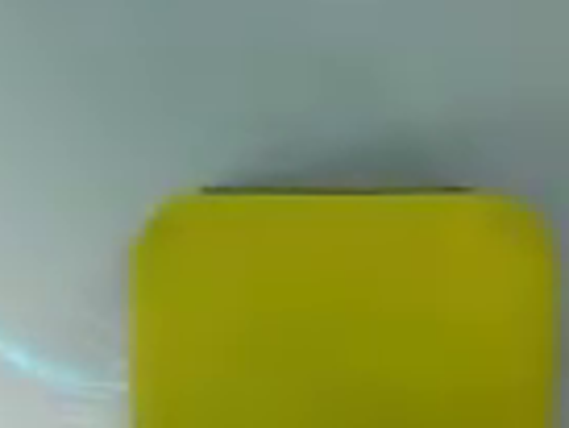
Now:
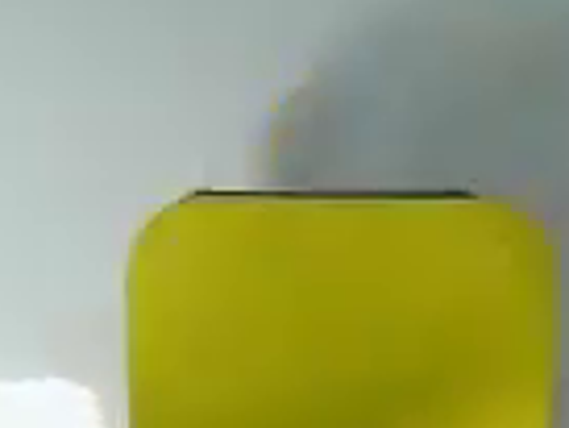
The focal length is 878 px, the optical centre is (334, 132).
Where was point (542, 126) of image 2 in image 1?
hidden
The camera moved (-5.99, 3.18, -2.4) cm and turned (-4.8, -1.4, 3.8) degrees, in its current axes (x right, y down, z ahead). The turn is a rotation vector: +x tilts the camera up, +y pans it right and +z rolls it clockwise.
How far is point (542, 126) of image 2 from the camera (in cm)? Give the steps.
Match in image 1: hidden, so can't triangulate
Depth ≈ 14.8 cm
